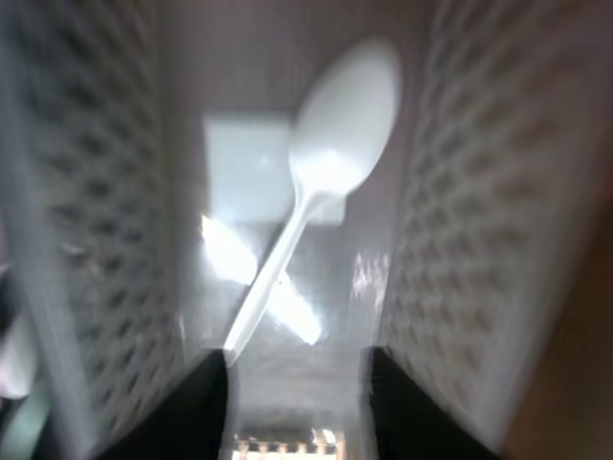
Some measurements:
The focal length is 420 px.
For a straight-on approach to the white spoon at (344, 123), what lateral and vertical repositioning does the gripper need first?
right: 2.1 cm, then up: 3.9 cm
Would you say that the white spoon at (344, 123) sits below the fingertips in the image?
no
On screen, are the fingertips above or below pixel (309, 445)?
above
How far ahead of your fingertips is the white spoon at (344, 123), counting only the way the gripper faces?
roughly 10.2 cm
